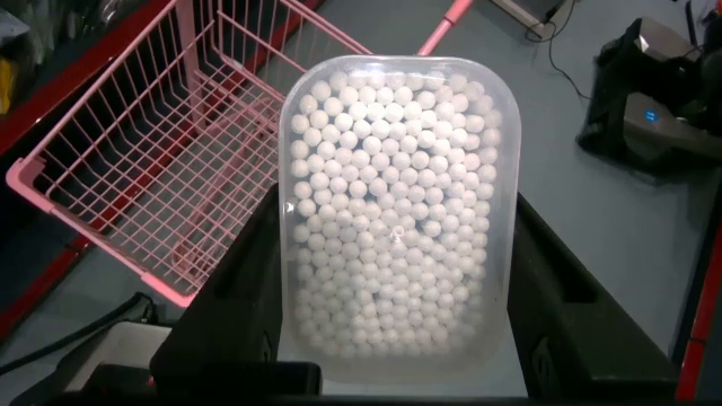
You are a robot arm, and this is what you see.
[request] How much farther from the camera is the surface at (37, 350) than the surface at (146, 333)? In cm, please. Just the number.
[reply] 17
[request] Is the distance from the camera to the surface at (42, 234) smaller than the distance from the camera to the surface at (631, 174)?
[reply] yes
[request] How far does the surface at (514, 64) lie from the point of view of this shot? In cm, please. Just the number.
[reply] 157
[request] So how far away from us is the surface at (642, 284) in this picture? In cm, please. Just the number.
[reply] 139
[request] Range to the surface at (675, 21)? In cm, please. Just the number.
[reply] 182
